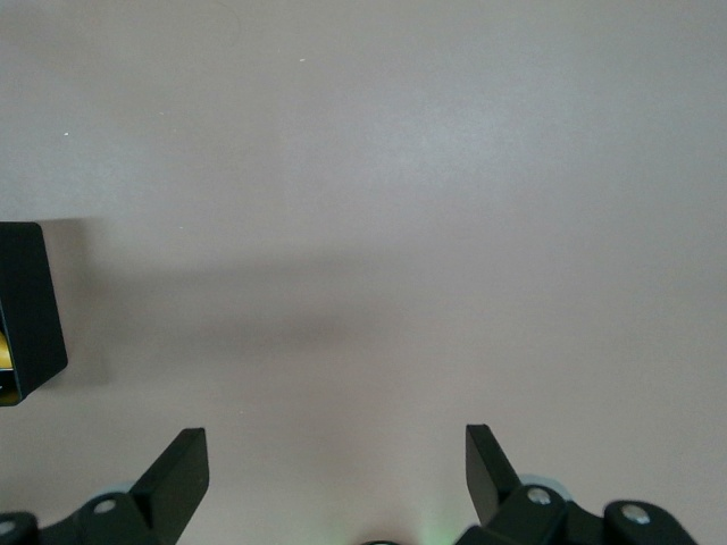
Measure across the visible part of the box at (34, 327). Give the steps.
Real size ≈ 23.0 cm
Edges: (34, 223), (34, 391)
Apparent size = 391 - 223 = 168 px
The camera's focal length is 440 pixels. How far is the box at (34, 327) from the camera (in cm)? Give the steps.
Distance = focal length * real size / apparent size = 440 * 23.0 / 168 = 60.2 cm
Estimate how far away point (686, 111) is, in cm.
56.7
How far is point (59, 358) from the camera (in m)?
0.643
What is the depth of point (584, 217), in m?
0.599
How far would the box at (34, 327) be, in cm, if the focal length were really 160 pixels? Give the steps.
Distance = focal length * real size / apparent size = 160 * 23.0 / 168 = 21.9 cm
